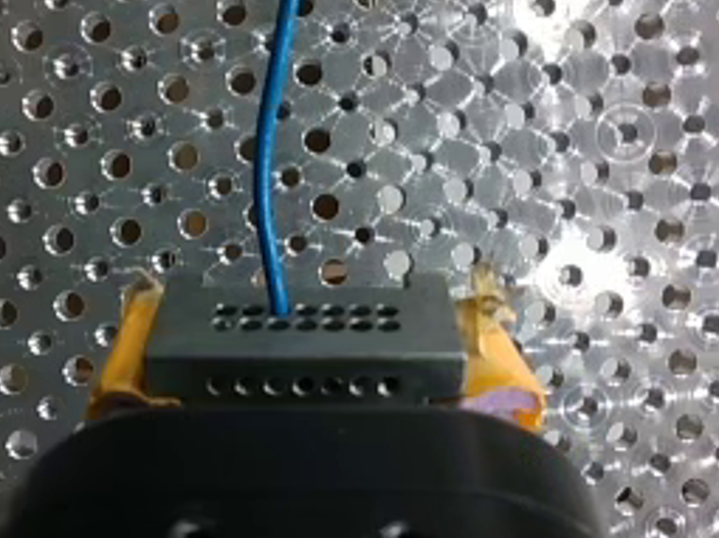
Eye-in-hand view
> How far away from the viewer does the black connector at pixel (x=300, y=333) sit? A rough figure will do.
Roughly 112 millimetres.
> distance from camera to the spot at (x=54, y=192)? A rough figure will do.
Roughly 246 millimetres.
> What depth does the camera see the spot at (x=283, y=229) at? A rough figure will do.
Roughly 252 millimetres.
